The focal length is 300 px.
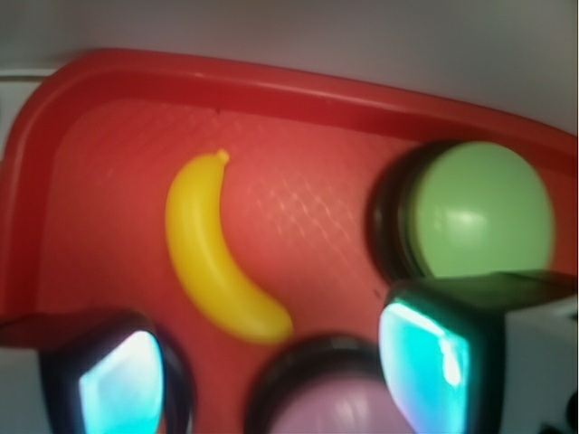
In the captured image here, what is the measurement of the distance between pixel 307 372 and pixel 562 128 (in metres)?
0.19

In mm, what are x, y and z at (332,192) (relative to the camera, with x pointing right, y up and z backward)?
(29, 15, -151)

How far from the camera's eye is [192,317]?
14.1 centimetres

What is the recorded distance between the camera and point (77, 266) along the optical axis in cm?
13.7

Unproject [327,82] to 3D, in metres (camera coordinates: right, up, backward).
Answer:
(0.025, 0.065, -0.139)

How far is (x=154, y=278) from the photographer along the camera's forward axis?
5.53 inches

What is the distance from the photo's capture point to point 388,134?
154 mm

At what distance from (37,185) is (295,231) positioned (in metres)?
0.13

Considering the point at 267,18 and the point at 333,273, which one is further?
the point at 333,273

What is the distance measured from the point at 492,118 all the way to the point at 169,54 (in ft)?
0.53

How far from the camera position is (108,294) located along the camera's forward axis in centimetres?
13.8

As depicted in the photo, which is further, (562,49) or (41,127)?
(41,127)

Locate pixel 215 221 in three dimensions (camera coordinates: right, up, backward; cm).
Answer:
(-2.6, 0.0, -13.1)

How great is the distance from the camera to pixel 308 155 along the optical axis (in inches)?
5.94

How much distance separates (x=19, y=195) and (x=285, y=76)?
13.4 centimetres

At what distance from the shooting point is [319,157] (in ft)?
0.50

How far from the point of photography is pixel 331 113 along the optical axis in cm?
14.6

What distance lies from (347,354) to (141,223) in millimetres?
113

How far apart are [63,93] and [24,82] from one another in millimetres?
38

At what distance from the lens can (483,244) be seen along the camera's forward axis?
12.3cm
